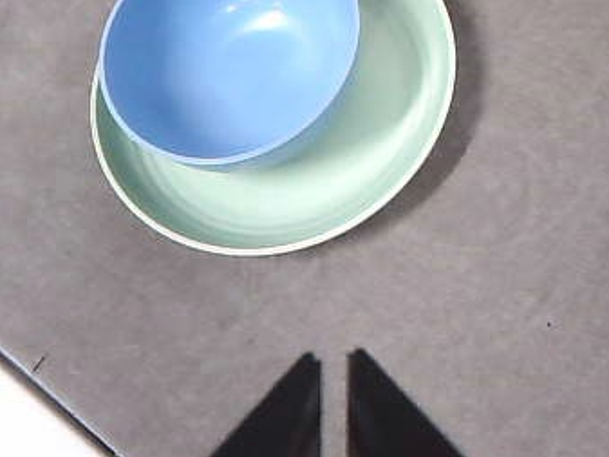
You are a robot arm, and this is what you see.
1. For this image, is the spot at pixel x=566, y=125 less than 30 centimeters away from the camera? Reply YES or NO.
NO.
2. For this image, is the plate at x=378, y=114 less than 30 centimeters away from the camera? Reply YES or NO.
NO.
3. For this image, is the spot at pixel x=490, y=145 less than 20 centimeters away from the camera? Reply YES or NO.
NO.
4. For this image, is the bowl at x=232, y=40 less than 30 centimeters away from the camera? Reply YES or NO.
NO.
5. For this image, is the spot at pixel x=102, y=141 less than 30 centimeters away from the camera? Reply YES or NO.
NO.
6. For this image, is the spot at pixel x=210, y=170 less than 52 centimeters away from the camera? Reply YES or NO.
YES.
